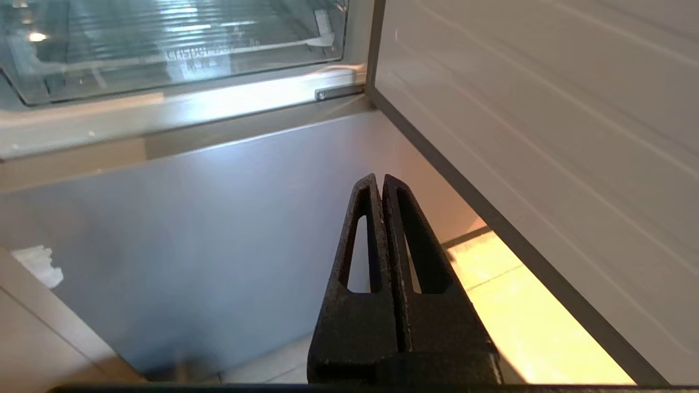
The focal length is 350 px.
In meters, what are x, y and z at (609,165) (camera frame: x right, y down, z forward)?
(0.211, -0.028, 0.289)

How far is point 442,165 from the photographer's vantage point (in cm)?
49.5

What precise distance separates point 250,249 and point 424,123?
0.421m

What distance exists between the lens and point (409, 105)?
0.521 m

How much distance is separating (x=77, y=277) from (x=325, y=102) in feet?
1.600

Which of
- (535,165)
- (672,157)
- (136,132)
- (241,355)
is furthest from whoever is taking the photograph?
(241,355)

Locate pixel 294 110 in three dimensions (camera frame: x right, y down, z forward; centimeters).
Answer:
(-9.8, -15.0, 59.9)

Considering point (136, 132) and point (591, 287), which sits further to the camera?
point (136, 132)

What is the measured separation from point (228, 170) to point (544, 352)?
1.155 m

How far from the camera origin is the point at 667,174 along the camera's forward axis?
25.4cm

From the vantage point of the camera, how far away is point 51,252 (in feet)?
1.663

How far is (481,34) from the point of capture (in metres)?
0.367

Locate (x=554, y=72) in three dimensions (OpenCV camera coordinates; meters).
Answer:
(0.176, -0.111, 0.308)

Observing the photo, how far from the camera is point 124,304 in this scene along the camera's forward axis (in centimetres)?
64.3

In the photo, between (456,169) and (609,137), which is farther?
(456,169)

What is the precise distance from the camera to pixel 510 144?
1.241 feet

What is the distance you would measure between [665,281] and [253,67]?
22.47 inches

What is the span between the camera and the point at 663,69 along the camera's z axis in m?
0.237

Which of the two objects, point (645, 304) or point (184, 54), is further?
point (184, 54)

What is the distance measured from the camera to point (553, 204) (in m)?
0.351

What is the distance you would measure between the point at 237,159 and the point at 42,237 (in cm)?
28.2

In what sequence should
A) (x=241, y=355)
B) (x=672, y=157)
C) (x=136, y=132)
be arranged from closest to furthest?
(x=672, y=157) < (x=136, y=132) < (x=241, y=355)

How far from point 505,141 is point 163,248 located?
0.552 metres
